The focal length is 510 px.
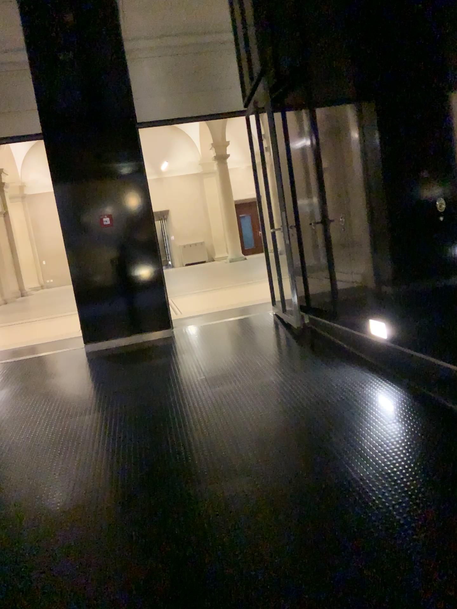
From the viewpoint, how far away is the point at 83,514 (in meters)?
2.59

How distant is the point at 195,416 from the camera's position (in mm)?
3541

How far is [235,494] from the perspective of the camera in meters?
2.56

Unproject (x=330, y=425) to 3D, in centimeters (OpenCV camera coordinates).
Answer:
(64, 79, 312)

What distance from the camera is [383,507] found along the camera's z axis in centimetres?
227

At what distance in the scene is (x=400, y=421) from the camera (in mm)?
3129

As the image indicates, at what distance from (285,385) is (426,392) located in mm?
984

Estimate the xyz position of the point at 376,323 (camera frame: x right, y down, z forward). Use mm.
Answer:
(1167, 202, 3975)

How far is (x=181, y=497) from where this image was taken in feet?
8.50

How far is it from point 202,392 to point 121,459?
96 centimetres

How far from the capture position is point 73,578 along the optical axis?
6.93ft

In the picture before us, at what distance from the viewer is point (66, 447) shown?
3314mm

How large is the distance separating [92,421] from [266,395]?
1277 millimetres

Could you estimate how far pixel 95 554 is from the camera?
7.38 feet

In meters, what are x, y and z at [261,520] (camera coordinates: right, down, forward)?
(0.16, 1.01, 2.30)

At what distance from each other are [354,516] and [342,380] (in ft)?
5.31
